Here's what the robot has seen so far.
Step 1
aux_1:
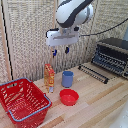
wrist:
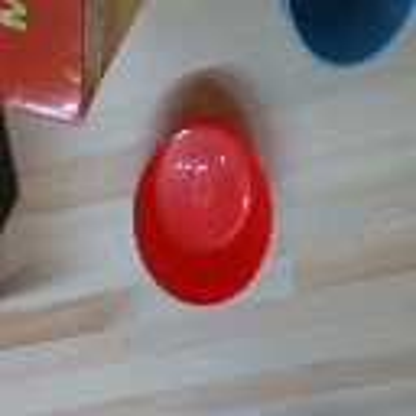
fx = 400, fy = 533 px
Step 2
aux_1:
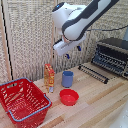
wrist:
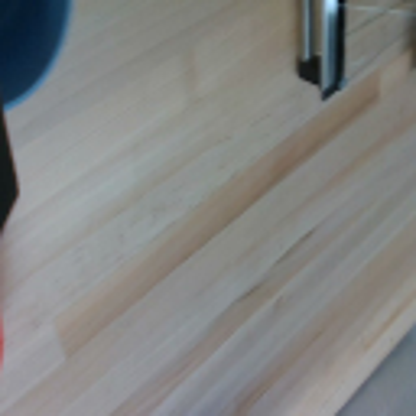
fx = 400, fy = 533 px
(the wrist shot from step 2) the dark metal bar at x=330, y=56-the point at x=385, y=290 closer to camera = dark metal bar at x=330, y=56
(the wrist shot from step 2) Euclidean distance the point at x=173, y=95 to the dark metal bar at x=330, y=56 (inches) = 5.8
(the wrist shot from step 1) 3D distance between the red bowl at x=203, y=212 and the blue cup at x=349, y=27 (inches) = 6.7
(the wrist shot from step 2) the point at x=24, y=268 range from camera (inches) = 12.3
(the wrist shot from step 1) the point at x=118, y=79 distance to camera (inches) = 12.9
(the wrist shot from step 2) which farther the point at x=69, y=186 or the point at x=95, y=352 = point at x=95, y=352
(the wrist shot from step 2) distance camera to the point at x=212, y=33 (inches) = 13.5
